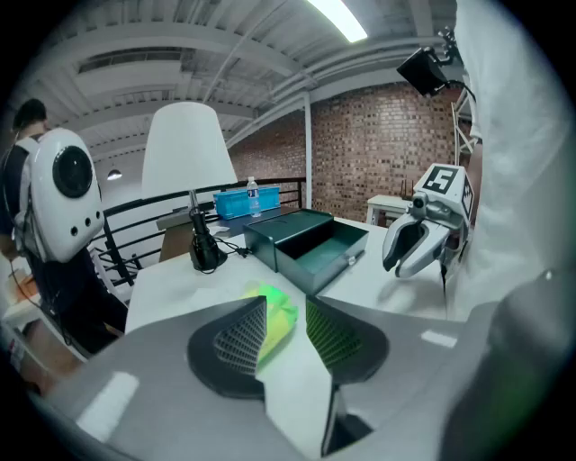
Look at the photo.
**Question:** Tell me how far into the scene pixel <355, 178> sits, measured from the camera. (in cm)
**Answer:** ~190.1 cm

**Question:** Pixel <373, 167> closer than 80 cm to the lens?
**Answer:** no

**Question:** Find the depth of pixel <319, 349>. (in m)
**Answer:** ~0.085 m

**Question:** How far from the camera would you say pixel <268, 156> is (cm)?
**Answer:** ~305.8 cm

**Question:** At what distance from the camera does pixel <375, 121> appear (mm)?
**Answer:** ~1412 mm

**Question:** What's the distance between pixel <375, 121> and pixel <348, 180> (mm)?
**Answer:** ~987 mm

